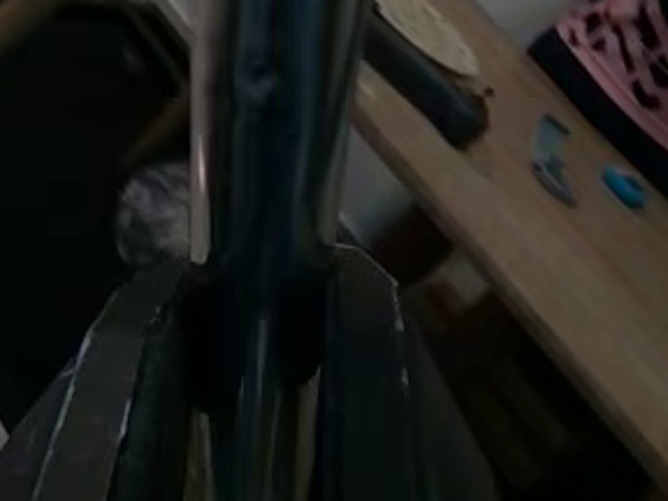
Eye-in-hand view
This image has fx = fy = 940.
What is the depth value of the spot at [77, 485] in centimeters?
7.0 centimeters.

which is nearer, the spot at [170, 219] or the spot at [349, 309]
The spot at [349, 309].

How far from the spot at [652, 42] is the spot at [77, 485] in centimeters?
123.7 centimeters.

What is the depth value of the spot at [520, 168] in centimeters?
91.7 centimeters.

